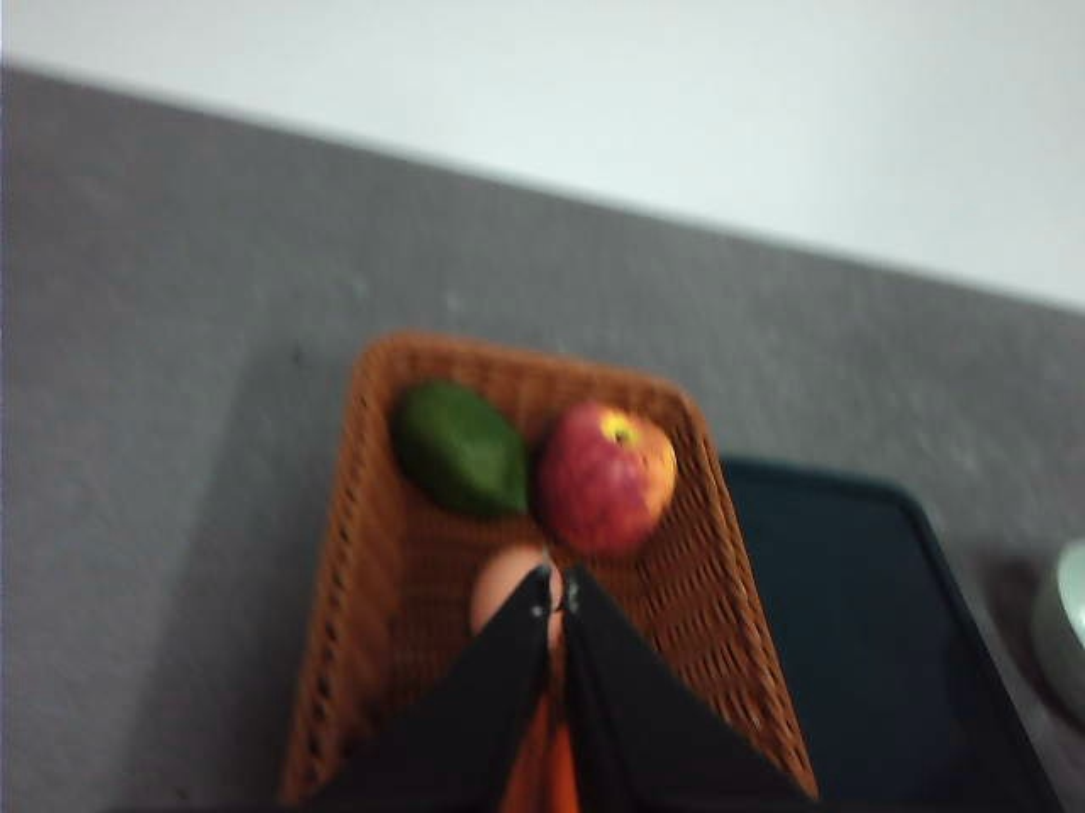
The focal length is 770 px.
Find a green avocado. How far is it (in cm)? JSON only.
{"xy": [461, 453], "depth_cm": 37.4}
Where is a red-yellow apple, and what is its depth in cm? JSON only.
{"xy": [604, 475], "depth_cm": 36.8}
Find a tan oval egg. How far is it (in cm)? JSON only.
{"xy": [506, 568], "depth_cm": 34.8}
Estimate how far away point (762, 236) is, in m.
0.776
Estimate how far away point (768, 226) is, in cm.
76.7
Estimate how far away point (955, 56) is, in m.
0.659
